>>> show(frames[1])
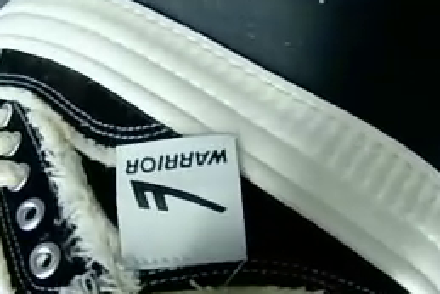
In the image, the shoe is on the right.
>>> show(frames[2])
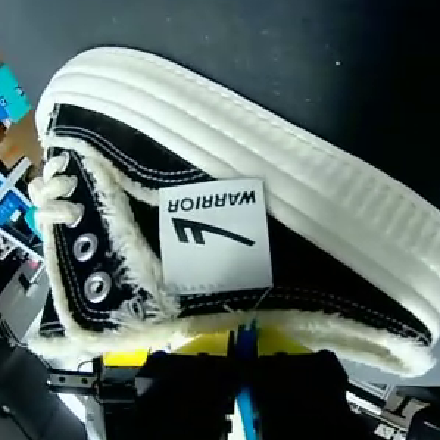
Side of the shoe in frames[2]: right.
